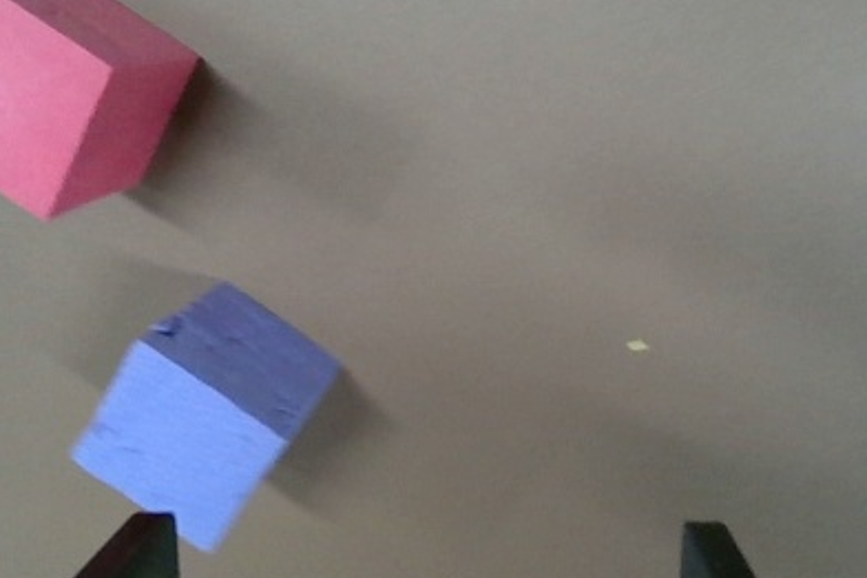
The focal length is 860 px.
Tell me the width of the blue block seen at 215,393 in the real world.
It measures about 2.4 inches.
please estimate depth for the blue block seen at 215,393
Estimated at 11.3 inches.
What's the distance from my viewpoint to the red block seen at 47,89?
The red block seen at 47,89 sits about 10.5 inches away.
